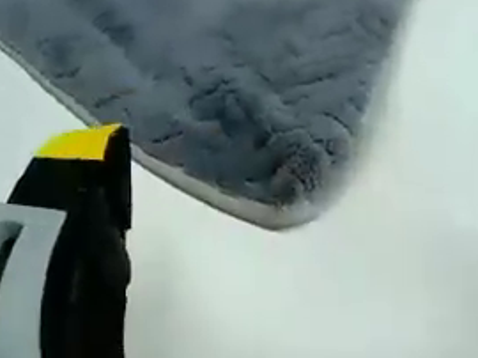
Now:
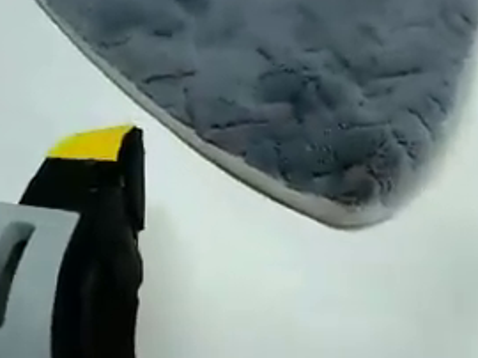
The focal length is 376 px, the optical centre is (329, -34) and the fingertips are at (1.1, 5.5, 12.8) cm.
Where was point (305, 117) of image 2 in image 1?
[232, 129]
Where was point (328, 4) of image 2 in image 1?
[250, 25]
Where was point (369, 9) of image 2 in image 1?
[289, 25]
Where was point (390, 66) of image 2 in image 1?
[307, 74]
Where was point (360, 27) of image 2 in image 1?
[281, 41]
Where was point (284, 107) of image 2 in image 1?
[213, 123]
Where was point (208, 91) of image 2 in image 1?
[149, 110]
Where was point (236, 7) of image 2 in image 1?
[170, 35]
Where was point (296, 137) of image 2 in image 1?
[227, 147]
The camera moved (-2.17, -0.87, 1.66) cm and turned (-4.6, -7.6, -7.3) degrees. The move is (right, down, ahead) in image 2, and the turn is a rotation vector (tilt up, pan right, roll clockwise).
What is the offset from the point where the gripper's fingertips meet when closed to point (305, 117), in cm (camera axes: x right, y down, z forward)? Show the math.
In image 1: (232, 129)
Lens distortion: too large to triangulate
Depth by eye ≈ 15.4 cm
Right of the camera ≈ -1.1 cm
Down from the camera ≈ 6.6 cm
From the fingertips = (right, down, depth) - fingertips = (-1.1, 6.6, 15.4) - (1.1, 5.5, 12.8) = (-2.2, 1.1, 2.6) cm
Between the fingers? no
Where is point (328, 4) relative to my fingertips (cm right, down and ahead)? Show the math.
In image 1: (250, 25)
Lens distortion: small
With the camera's turn undone = (250, 25) rotated by (4.6, 7.6, 7.3) degrees = (297, -13)
Parallax in x = 297 - 328 = -31 px
Pixels from centre = 297 - 329 = -32 px
Depth = (focal length * move right - pixels from centre * move ahead) / parallax = (376 * (-2.17) - (-32) * 1.66) / (-31) = (-815.92 - (-53.12)) / (-31) = -762.8 / (-31) = 24.6 cm
Right of the camera = (x - centre x) * depth / focal length = (328 - 329) * 24.6 / 376 = -0.1 cm
Down from the camera = (y - centre y) * depth / focal length = (4 - (-34)) * 24.6 / 376 = 2.5 cm
From the fingertips = (right, down, depth) - fingertips = (-0.1, 2.5, 24.6) - (1.1, 5.5, 12.8) = (-1.2, -3.0, 11.8) cm
Between the fingers? no
